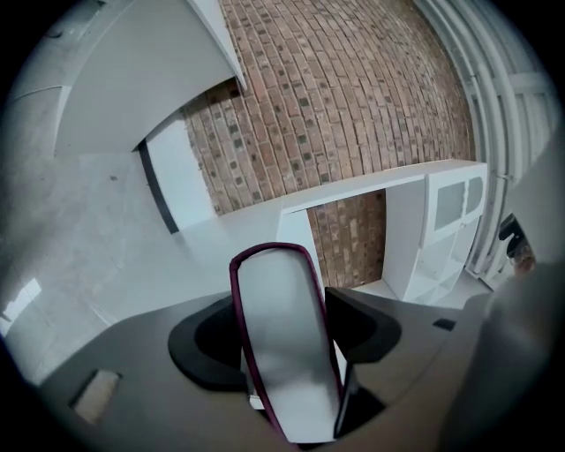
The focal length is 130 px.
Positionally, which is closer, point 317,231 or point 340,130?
point 340,130

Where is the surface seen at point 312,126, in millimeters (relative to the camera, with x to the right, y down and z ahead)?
(133, -452, 537)

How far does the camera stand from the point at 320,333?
0.069 m

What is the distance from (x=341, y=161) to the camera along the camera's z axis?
595mm

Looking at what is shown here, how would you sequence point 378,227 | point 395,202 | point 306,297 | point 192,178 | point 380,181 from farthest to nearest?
point 378,227 > point 192,178 > point 395,202 > point 380,181 > point 306,297

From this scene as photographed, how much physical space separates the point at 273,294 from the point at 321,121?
0.712 m

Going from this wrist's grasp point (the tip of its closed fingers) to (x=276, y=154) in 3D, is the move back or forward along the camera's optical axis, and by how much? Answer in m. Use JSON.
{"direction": "forward", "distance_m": 0.479}

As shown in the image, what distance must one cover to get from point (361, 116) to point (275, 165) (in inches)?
19.83

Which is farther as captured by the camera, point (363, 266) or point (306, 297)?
point (363, 266)

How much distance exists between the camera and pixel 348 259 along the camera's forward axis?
80.0 centimetres

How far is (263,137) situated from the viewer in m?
0.560

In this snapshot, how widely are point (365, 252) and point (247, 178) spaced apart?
831mm

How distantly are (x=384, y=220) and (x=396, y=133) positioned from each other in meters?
0.502

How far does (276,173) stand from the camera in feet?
2.046

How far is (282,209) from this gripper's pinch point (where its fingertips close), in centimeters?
28.4

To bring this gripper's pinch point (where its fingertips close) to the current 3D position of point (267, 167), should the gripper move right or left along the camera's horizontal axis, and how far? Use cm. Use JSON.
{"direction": "left", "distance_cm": 9.2}

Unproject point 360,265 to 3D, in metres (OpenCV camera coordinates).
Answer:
(0.518, 0.285, 0.819)

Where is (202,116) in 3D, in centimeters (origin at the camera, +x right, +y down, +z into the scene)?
(-41.4, -54.5, 50.5)

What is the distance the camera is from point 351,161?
591mm

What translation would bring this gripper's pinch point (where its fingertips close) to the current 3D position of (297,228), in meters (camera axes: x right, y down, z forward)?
(0.056, -0.031, 0.525)

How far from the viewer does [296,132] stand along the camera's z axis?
1.808 ft

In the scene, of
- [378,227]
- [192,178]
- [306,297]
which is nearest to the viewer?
[306,297]

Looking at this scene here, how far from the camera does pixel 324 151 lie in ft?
1.902

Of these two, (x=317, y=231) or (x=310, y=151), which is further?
(x=317, y=231)

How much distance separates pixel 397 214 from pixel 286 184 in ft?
1.850

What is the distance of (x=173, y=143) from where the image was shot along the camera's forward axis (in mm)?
520

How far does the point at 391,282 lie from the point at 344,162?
29.86 inches
